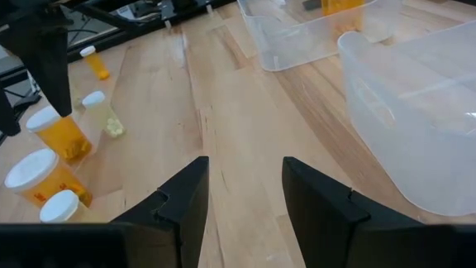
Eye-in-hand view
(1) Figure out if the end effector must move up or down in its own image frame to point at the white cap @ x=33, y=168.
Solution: down
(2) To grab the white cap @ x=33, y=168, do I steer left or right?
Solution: left
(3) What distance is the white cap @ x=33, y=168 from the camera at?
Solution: 23.6 cm
